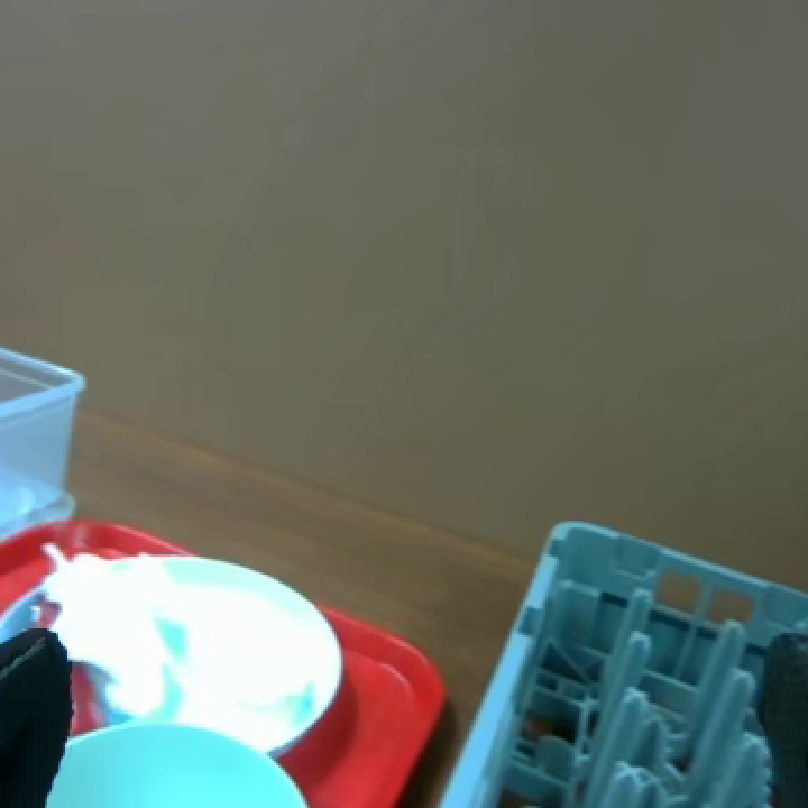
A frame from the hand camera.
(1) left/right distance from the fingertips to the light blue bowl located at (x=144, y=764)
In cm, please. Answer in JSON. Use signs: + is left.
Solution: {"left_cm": 11.5}
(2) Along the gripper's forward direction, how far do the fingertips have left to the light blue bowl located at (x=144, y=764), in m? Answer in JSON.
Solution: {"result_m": 0.142}
